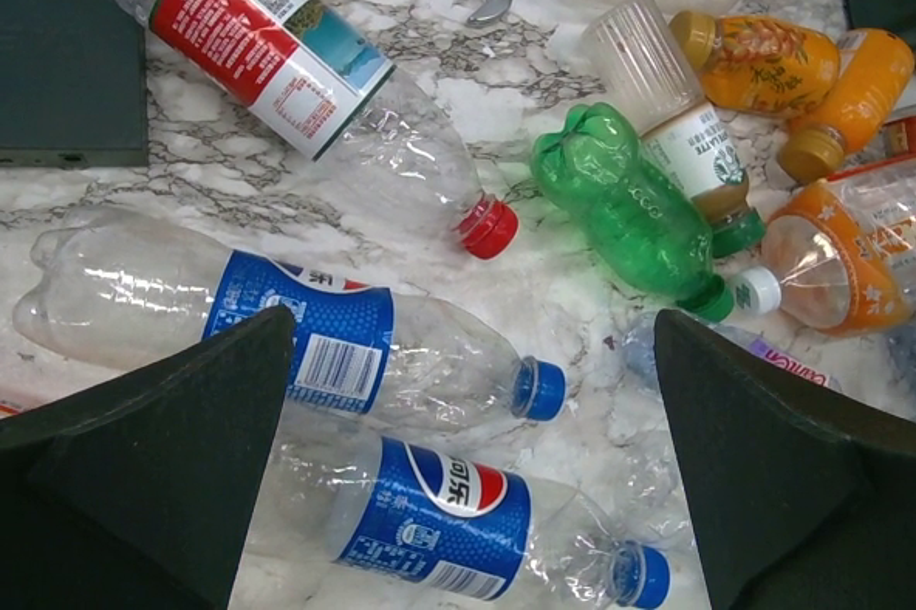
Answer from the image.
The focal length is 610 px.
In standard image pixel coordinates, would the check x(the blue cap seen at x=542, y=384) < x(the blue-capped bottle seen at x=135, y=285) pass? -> no
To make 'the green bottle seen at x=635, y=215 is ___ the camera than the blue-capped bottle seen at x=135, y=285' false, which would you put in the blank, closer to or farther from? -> closer to
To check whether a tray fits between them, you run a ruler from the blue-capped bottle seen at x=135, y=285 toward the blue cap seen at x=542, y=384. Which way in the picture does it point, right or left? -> right
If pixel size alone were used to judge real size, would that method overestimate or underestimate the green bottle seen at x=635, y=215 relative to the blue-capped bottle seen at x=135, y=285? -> underestimate
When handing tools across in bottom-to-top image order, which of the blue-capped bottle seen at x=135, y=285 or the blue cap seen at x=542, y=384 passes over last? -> the blue-capped bottle
